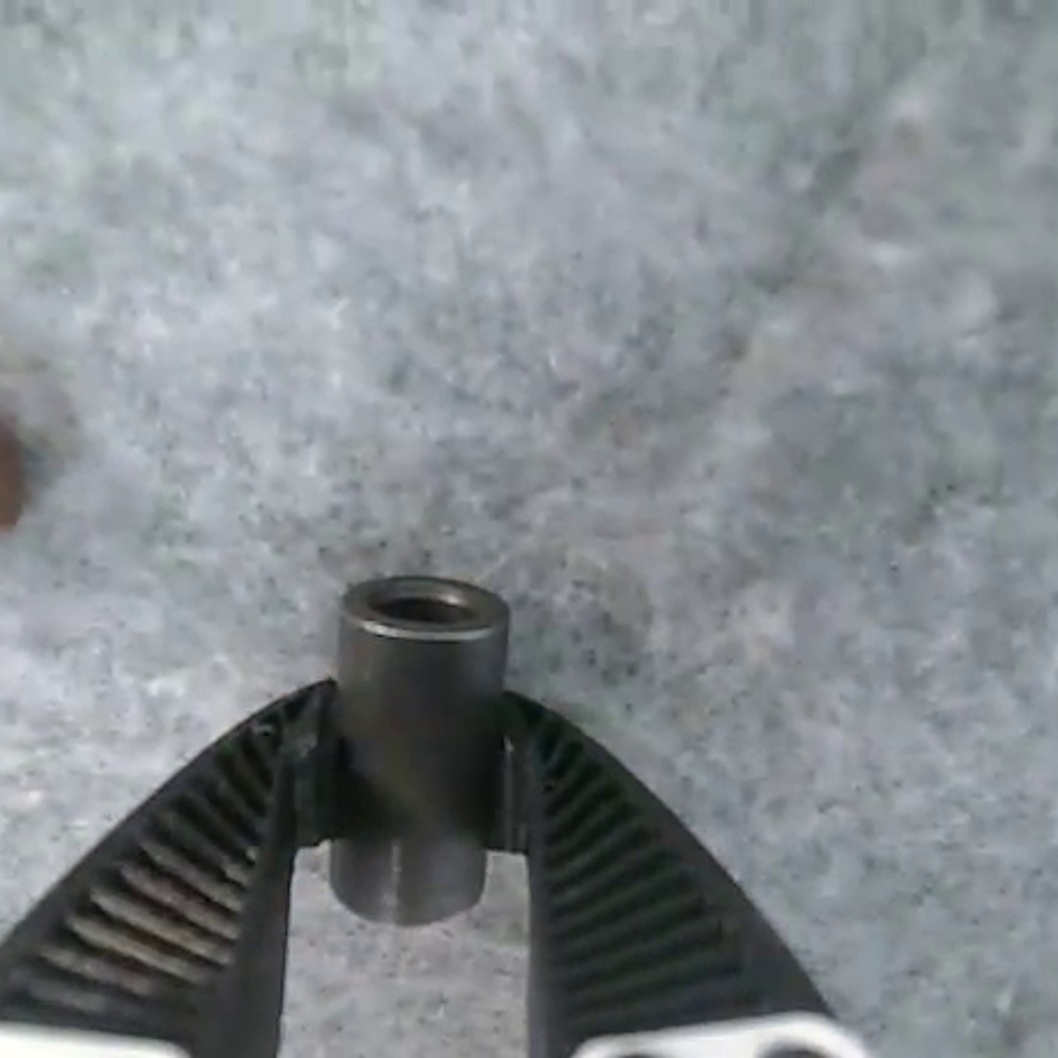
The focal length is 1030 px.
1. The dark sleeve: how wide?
0.018 metres
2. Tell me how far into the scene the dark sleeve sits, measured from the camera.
0.106 metres
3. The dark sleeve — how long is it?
0.039 metres
